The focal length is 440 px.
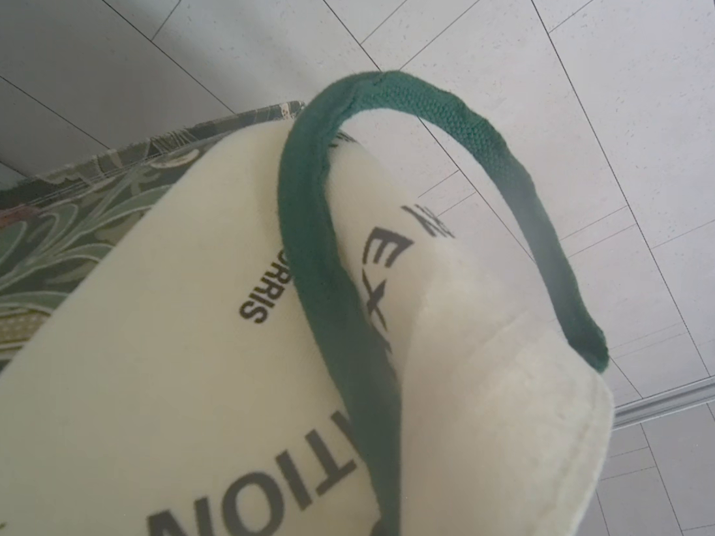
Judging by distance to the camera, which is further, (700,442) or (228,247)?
(700,442)

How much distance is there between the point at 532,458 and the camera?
2.61 inches

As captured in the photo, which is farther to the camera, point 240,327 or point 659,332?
point 659,332

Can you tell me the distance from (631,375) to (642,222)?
0.40m

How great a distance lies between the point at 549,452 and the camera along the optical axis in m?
0.07

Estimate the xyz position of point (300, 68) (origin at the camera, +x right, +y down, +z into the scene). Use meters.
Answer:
(-0.046, -0.162, 0.395)

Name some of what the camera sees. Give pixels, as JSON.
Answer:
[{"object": "green handle", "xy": [483, 145]}]

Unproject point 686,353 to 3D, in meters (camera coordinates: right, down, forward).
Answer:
(0.583, 0.141, 0.697)

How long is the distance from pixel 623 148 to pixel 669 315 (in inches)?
13.53

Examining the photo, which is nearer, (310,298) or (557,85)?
(310,298)

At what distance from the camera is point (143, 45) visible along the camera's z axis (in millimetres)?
392

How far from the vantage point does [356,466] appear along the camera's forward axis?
4.21 inches

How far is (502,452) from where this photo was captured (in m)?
0.07

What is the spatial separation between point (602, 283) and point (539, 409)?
0.59m

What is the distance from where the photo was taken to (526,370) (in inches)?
3.00

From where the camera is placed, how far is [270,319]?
12.9cm

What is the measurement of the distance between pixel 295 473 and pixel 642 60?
43.1 cm

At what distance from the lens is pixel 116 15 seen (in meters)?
0.38
